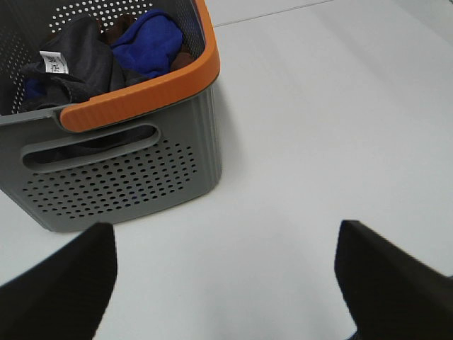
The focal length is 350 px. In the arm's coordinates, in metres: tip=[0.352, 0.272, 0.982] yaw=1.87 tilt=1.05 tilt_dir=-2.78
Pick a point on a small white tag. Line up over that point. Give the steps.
Small white tag: at (54, 64)
Spot straight below the gripper: below the picture
Offset right in the picture ≈ -0.218 m
Offset up in the picture ≈ 0.302 m
Picture right, in the arm's axes = (cos(yaw), sin(yaw)) = (cos(1.87), sin(1.87)) = (-0.295, 0.956)
Picture up, in the arm's axes = (-sin(yaw), cos(yaw)) = (-0.956, -0.295)
Move = offset right · picture right + offset up · picture up = -0.218 · (-0.295, 0.956) + 0.302 · (-0.956, -0.295) = (-0.224, -0.297) m
Goal = tip + move = (0.352, 0.272) + (-0.224, -0.297) = (0.128, -0.025) m
Distance to move = √((-0.224)² + (-0.297)²) = 0.372 m
Lined up already (within 0.02 m)? 0.372 ≥ 0.02, so no
